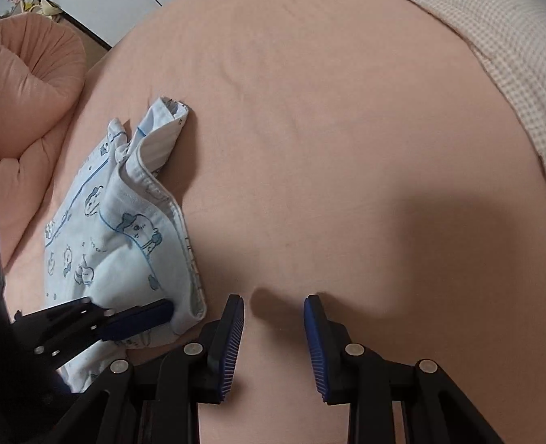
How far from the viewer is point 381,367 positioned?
0.07m

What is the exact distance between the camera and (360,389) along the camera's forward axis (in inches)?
2.31

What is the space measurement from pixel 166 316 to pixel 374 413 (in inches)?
5.67

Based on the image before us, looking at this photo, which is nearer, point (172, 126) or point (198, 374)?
point (198, 374)

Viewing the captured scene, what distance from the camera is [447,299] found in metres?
0.10

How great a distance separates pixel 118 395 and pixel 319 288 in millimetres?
109

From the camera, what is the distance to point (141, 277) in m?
0.16

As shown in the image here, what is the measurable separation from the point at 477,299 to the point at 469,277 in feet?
0.04

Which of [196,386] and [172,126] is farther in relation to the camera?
[172,126]

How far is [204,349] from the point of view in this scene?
0.250ft

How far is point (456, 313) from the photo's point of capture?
10.0 cm

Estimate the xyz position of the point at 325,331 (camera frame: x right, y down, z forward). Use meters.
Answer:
(0.021, 0.044, 0.091)

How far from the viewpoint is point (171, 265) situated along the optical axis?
162mm

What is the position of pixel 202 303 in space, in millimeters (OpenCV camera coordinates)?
(-47, 53, 153)

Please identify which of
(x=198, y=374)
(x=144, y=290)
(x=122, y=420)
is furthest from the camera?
(x=144, y=290)

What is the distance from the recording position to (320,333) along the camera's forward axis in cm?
9.1

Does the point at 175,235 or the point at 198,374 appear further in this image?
the point at 175,235

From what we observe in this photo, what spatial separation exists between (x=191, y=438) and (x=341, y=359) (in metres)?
0.06

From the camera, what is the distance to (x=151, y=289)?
0.525 feet

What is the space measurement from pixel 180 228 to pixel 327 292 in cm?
10.8

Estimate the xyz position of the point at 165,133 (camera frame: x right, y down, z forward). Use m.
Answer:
(-0.086, -0.073, 0.180)

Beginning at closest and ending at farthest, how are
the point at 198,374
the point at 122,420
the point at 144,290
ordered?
1. the point at 122,420
2. the point at 198,374
3. the point at 144,290
